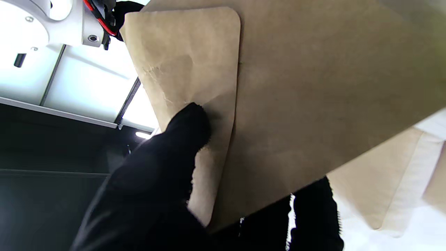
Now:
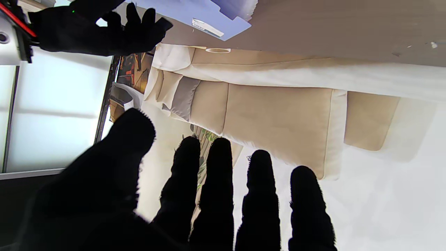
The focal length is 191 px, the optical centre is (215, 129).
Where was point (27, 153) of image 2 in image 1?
[65, 94]
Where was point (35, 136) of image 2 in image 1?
[76, 82]
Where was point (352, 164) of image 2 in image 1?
[425, 226]
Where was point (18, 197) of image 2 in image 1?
[47, 131]
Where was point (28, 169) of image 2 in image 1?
[62, 109]
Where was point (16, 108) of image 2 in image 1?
[67, 51]
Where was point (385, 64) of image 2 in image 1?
out of view
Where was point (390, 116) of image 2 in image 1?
out of view
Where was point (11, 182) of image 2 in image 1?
[45, 116]
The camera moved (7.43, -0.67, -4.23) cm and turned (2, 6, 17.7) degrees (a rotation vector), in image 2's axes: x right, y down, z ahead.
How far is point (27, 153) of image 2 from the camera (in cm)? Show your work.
Match in image 1: (65, 94)
Lens distortion: small
Corrected for the turn = (65, 94) rotated by (-2, -6, -17.7) degrees = (27, 153)
Parallax in x = 27 - 27 = 0 px, too small to triangulate
Estimated depth ≈ 261.7 cm
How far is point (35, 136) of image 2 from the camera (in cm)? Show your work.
Match in image 1: (76, 82)
Lens distortion: small
Corrected for the turn = (76, 82) rotated by (-2, -6, -17.7) degrees = (36, 136)
Parallax in x = 36 - 35 = 1 px, too small to triangulate
Estimated depth ≈ 261.7 cm
